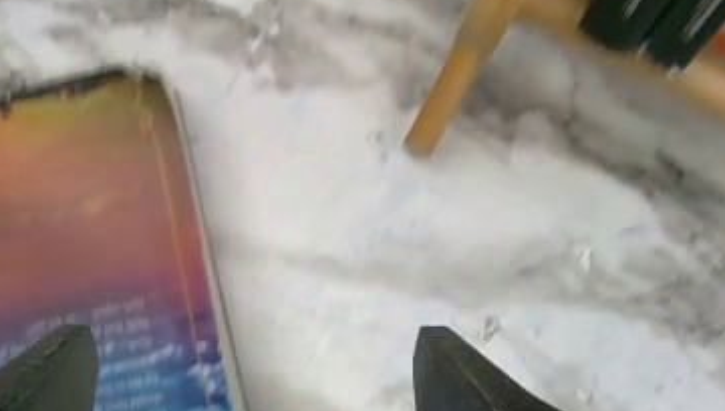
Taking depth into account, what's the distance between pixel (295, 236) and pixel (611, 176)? Roughly 12.1 cm.
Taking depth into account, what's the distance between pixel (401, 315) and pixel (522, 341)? Roughly 4.5 cm.
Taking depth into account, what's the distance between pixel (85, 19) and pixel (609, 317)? Roughly 22.9 cm.
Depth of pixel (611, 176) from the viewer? Roughly 33.8 cm.
